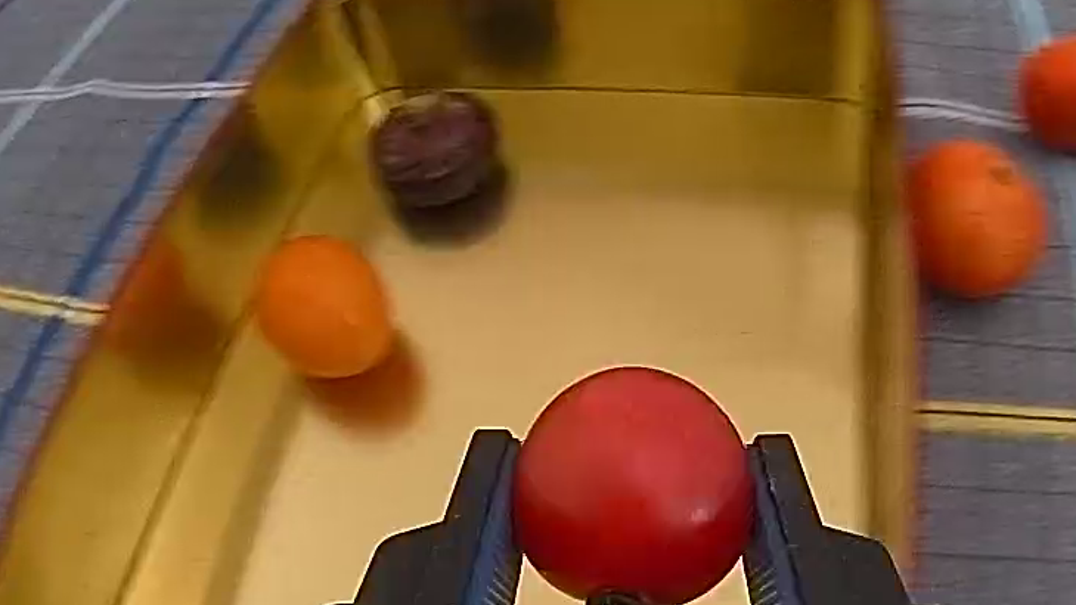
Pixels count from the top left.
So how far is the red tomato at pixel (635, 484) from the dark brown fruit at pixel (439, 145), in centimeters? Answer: A straight line from the red tomato at pixel (635, 484) to the dark brown fruit at pixel (439, 145) would be 17.3 cm long.
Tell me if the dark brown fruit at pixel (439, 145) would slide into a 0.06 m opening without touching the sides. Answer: yes
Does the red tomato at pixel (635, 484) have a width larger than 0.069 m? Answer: no
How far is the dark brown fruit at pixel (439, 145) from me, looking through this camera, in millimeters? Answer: The depth of the dark brown fruit at pixel (439, 145) is 255 mm.
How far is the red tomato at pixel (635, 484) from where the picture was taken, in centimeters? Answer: The range from the camera to the red tomato at pixel (635, 484) is 10.0 cm.
